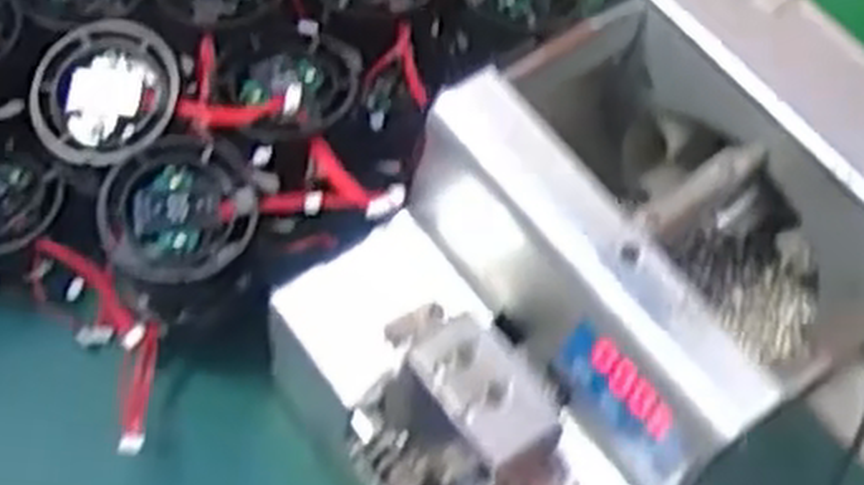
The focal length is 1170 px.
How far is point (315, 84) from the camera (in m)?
0.419
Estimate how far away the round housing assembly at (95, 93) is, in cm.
41.7
